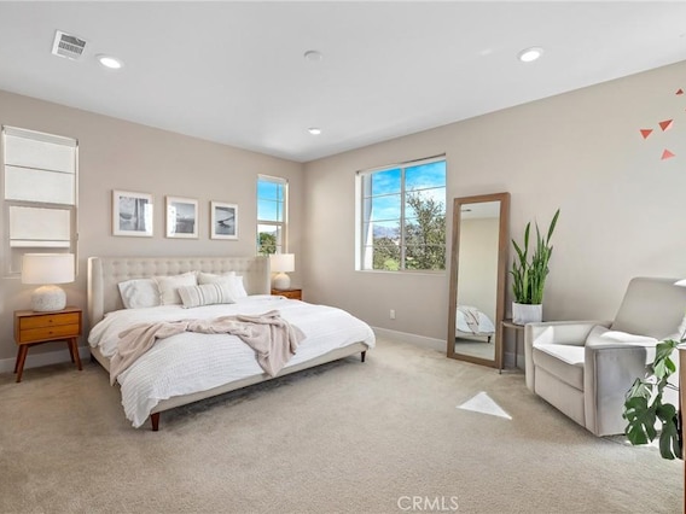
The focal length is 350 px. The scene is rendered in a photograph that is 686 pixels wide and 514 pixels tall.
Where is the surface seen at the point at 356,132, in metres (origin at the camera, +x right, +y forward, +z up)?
(0.19, 4.47, 1.59)

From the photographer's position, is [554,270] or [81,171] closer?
[554,270]

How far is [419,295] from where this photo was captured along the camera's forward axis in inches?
177

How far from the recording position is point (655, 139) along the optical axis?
2.79 m

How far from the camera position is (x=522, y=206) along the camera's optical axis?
3572 mm

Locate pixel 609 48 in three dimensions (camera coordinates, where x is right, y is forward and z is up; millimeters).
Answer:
(1997, 2538, 1560)

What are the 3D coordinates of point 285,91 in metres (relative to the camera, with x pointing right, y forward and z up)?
(-0.54, 3.36, 1.57)

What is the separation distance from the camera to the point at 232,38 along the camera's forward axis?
2547mm

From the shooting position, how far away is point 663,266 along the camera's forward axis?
2.74m

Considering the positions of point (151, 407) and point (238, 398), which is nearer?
point (151, 407)

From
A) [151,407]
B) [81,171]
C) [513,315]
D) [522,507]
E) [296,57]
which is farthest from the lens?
[81,171]

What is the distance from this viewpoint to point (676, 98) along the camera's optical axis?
8.86 ft

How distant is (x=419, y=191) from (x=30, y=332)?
4319mm

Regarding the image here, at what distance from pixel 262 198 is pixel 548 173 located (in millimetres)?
3940

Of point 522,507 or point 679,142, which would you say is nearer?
point 522,507

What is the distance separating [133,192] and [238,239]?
143cm

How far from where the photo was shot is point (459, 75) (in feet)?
9.78

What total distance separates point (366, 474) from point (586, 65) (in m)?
3.43

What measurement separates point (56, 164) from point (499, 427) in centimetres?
486

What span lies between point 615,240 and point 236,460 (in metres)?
3.42

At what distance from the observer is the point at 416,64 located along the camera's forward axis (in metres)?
2.83

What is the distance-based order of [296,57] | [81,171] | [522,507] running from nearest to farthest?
[522,507] < [296,57] < [81,171]

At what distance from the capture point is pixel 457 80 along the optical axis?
10.1ft
